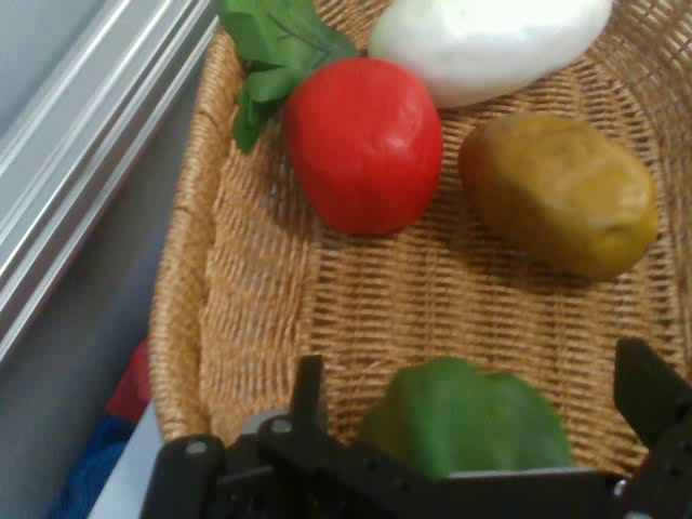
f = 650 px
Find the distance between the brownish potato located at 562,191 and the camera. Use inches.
That's 10.3 in.
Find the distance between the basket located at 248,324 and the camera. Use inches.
That's 11.4 in.
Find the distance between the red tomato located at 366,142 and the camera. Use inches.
That's 10.6 in.
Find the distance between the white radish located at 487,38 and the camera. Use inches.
That's 11.9 in.
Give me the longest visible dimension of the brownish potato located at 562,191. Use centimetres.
Roughly 8.8 cm.
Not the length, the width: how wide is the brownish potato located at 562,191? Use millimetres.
I'd say 57 mm.
